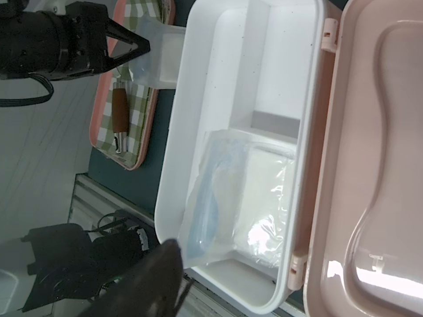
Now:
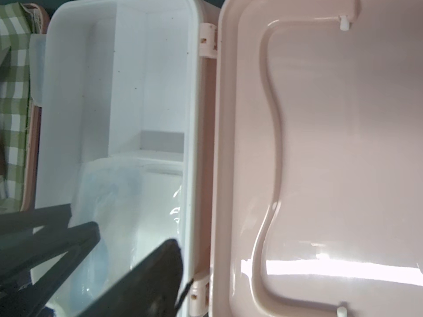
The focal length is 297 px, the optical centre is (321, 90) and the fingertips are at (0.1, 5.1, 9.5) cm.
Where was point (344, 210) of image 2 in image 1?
out of view
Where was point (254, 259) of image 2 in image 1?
[347, 252]
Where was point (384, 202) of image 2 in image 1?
out of view
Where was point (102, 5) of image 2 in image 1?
out of view
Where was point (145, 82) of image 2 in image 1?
[261, 68]
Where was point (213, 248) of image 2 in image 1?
[313, 230]
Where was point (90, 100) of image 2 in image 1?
[212, 78]
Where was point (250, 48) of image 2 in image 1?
[365, 46]
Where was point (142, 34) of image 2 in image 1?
[263, 24]
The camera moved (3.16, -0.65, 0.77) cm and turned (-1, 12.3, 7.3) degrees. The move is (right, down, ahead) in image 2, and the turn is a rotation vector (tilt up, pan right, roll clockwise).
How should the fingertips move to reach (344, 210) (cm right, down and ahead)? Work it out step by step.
Match in image 1: out of view, so can't triangulate
Depth by eye ≈ 18.6 cm
Right of the camera ≈ 1.5 cm
Down from the camera ≈ 7.0 cm
From the fingertips = (right, down, depth) - fingertips = (1.5, 7.0, 18.6) - (0.1, 5.1, 9.5) = (1.4, 1.9, 9.1) cm
Between the fingers? no
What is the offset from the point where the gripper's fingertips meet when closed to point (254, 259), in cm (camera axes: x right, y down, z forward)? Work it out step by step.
Match in image 1: (347, 252)
Lens distortion: small
Corrected for the turn = (347, 252) rotated by (1, -12.3, -7.3) degrees = (303, 244)
Disparity in x = 303 - 254 = 49 px
Pixels from centre = 303 - 321 = -18 px
Depth = (focal length * move right - pixels from centre * move ahead) / disparity = (297 * 3.16 - (-18) * 0.77) / 49 = (938.52 - (-13.86)) / 49 = 952.38 / 49 = 19.4 cm
Right of the camera ≈ -4.4 cm
Down from the camera ≈ 10.4 cm
From the fingertips = (right, down, depth) - fingertips = (-4.4, 10.4, 19.4) - (0.1, 5.1, 9.5) = (-4.5, 5.3, 9.9) cm
Between the fingers? no
